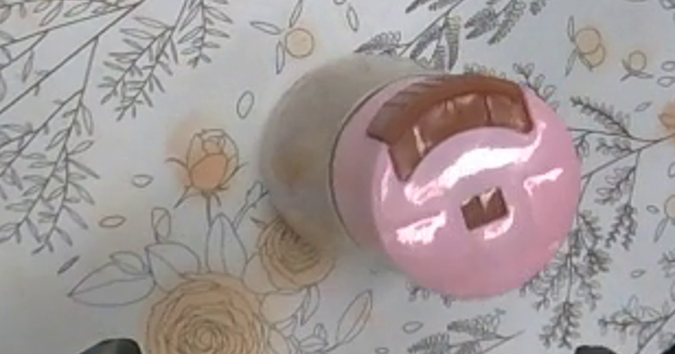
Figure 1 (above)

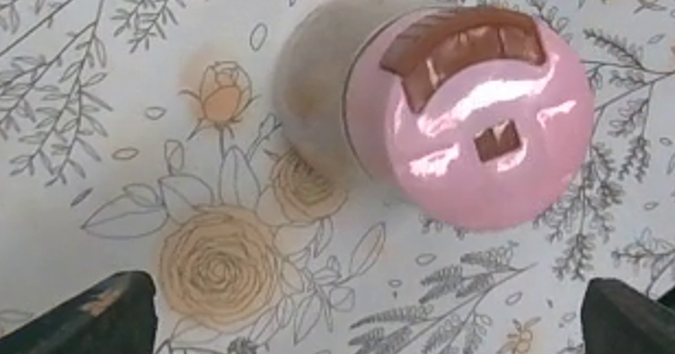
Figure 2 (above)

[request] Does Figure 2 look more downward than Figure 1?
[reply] yes
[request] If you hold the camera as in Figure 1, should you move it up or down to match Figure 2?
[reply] down
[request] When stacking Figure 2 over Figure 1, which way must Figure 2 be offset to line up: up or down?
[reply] down
